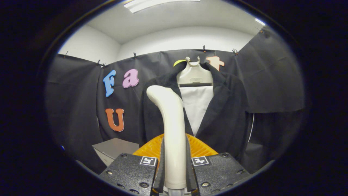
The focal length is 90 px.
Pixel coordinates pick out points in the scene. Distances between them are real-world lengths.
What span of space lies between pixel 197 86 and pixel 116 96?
2.853ft

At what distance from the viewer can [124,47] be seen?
44.86 inches

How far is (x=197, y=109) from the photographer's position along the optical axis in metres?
0.26

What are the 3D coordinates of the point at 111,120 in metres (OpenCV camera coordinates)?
(-0.743, 0.279, 0.757)

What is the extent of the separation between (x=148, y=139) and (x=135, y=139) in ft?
2.09

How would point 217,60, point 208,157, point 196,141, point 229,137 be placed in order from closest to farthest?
point 208,157
point 196,141
point 229,137
point 217,60

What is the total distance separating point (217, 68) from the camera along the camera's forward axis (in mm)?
712

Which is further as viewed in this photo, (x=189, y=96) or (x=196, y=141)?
(x=189, y=96)

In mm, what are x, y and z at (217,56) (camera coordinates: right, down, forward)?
(410, -492, 721)

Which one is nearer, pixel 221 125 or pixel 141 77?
pixel 221 125

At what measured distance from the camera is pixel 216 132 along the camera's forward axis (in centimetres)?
22.2

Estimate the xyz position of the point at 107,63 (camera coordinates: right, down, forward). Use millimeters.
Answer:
(-1109, -647, 944)

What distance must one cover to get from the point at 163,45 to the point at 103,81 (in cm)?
102.4

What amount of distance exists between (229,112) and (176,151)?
223 mm

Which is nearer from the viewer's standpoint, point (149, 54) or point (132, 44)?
point (149, 54)

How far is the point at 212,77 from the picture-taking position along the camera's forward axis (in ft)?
0.92

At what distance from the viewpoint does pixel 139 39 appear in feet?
3.74

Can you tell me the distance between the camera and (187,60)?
0.30 meters

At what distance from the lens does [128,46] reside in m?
1.13

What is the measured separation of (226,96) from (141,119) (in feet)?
0.97

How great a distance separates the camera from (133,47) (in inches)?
44.11

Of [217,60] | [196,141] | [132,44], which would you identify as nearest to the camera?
[196,141]

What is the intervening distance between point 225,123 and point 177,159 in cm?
21.0
